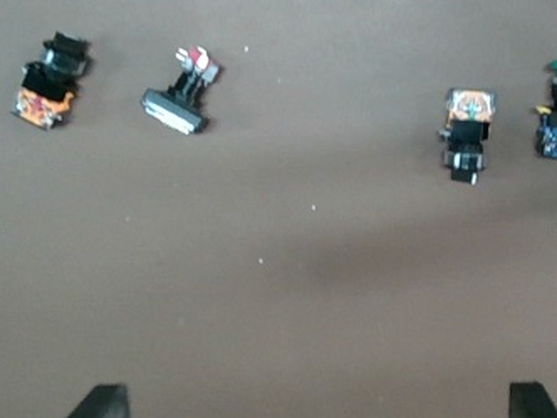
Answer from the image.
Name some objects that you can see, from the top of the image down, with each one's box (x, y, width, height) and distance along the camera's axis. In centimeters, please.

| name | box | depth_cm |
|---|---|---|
| small toy robot | [12, 34, 77, 95] | 52.0 |
| small toy robot | [141, 47, 79, 87] | 52.0 |
| small toy robot | [440, 89, 57, 96] | 52.1 |

